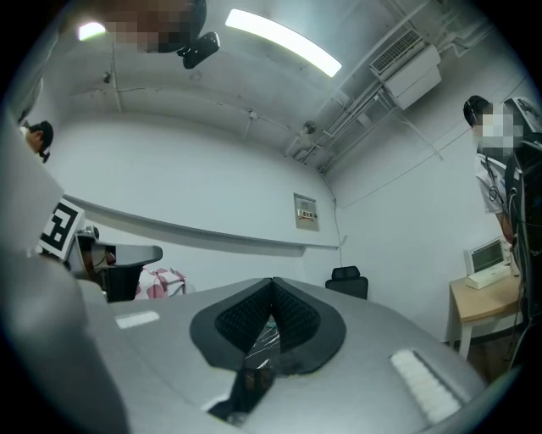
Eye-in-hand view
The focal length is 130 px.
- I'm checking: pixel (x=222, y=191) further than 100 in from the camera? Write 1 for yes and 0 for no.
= 0
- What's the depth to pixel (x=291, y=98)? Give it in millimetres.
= 1419
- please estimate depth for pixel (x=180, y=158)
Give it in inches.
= 48.5
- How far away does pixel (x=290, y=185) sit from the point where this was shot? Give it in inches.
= 72.0
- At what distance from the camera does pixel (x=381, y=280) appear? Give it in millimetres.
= 1199
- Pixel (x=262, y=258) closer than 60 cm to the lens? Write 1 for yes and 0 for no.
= 0
